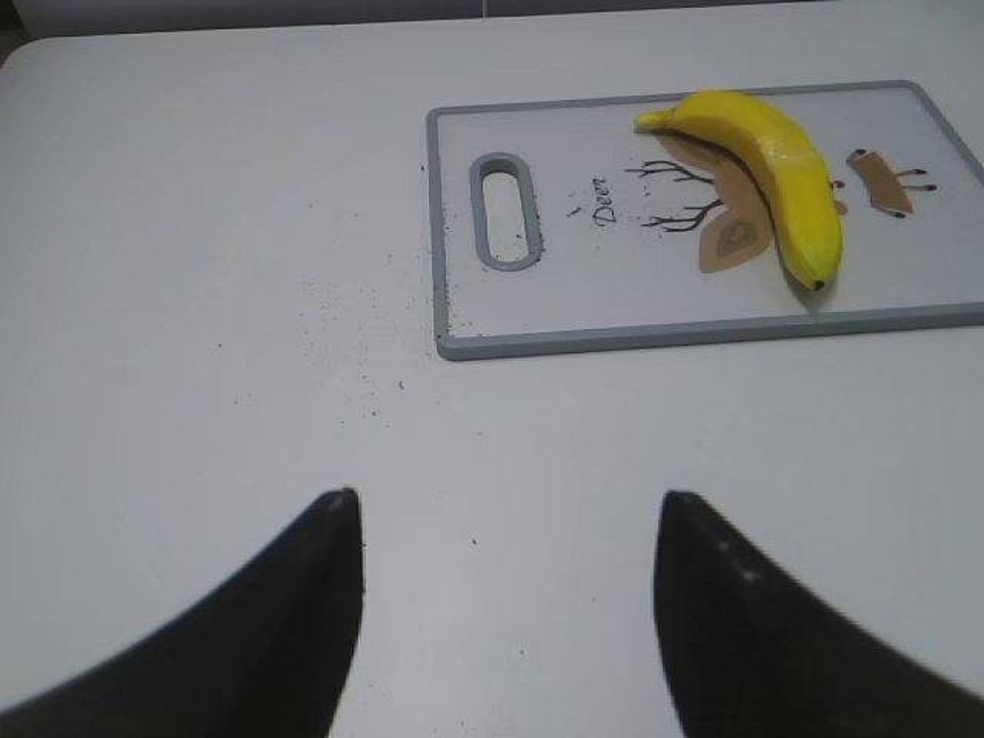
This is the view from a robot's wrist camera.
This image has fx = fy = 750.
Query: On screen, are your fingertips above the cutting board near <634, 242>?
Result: No
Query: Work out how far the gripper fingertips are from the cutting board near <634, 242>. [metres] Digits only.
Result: 0.373
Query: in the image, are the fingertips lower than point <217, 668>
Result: No
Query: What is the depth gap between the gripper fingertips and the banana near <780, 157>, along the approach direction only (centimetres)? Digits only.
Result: 36.7
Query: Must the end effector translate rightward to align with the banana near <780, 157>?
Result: Yes
